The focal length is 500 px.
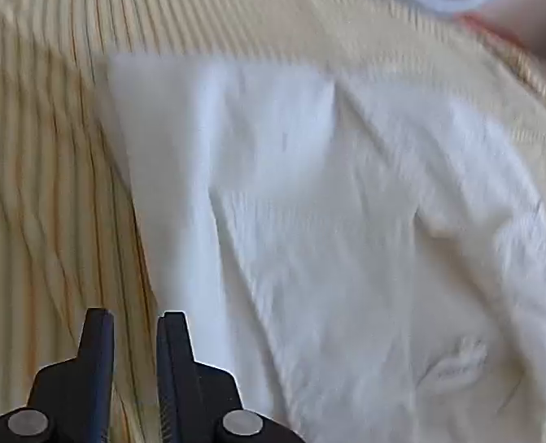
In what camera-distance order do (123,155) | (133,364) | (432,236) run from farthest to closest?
(432,236), (123,155), (133,364)

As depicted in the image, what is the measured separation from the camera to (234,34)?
1.034ft

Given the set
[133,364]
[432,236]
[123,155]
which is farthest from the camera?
[432,236]

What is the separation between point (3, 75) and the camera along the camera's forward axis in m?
0.211

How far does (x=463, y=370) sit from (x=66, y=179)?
19.8 cm

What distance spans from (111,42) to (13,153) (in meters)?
0.102

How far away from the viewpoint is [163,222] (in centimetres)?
16.8

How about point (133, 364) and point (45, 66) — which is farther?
point (45, 66)

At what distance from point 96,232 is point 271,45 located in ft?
0.660

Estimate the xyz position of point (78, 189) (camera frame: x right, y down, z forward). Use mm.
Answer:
(-78, -13, 191)

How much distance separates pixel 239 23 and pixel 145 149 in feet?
0.590

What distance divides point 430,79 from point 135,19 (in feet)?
0.869

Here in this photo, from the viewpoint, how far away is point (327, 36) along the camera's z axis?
0.374m

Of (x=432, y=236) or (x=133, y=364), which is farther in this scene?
(x=432, y=236)

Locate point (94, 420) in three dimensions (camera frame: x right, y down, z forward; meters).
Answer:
(-0.028, 0.034, 0.075)

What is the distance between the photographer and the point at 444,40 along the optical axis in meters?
0.501

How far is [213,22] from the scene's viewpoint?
1.034 feet

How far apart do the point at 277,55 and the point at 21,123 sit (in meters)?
0.180

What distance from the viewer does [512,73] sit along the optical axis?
0.552m

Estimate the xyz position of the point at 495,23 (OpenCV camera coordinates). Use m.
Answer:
(0.398, -0.315, 0.739)

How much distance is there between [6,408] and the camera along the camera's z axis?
132 millimetres

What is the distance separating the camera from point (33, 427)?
6.7cm
